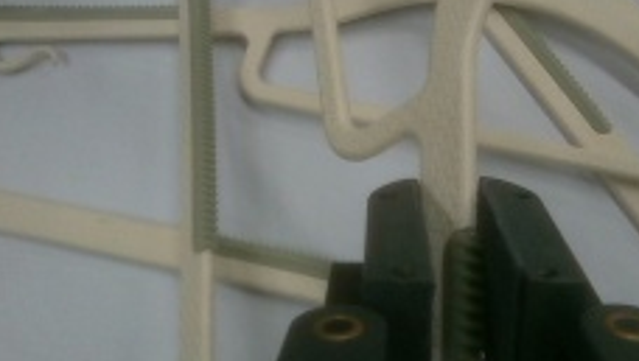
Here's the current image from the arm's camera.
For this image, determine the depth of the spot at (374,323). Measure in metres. around 0.067 metres
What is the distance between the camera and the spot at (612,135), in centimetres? around 17.7 centimetres
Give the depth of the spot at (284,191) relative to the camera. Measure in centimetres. around 18.4 centimetres
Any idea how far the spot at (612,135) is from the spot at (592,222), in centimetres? around 2.9 centimetres
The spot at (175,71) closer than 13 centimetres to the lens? nope
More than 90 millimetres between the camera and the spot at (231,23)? yep
